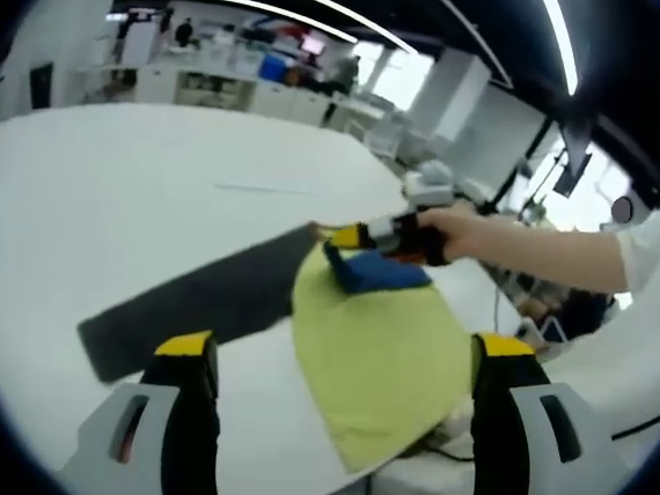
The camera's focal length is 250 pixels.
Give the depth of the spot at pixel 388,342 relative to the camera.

36.5 centimetres from the camera.

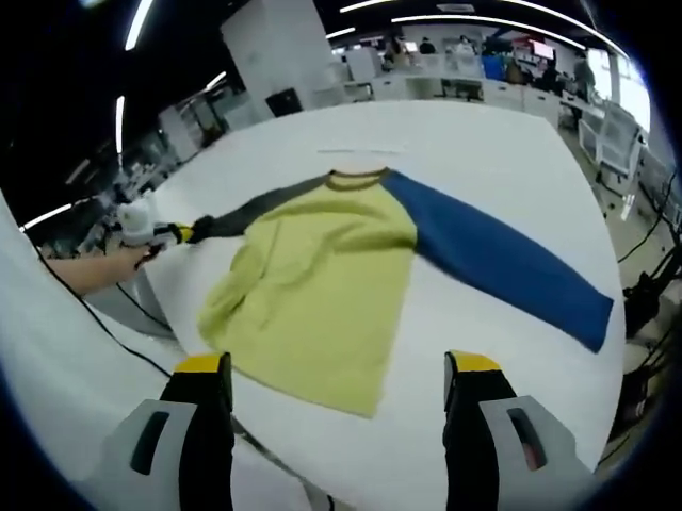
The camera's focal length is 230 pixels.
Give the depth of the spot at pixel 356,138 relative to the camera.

59.5 centimetres from the camera.

